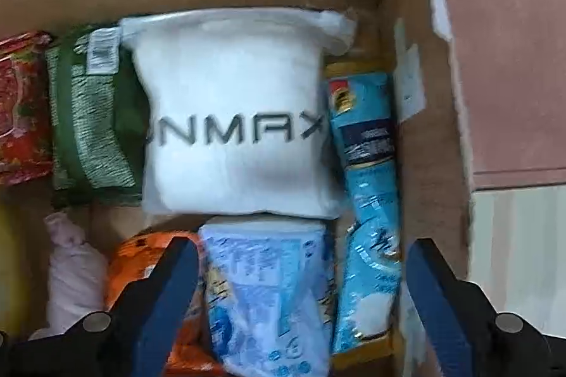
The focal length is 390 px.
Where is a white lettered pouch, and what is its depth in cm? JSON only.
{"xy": [233, 112], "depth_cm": 17.1}
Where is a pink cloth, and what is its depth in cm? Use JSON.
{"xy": [73, 271], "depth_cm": 19.5}
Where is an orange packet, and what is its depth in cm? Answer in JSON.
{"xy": [135, 258], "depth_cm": 20.5}
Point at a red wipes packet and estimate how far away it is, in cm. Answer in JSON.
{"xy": [9, 112], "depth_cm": 20.5}
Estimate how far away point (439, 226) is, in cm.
14.3
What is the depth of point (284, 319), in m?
0.178
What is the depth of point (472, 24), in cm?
23.3
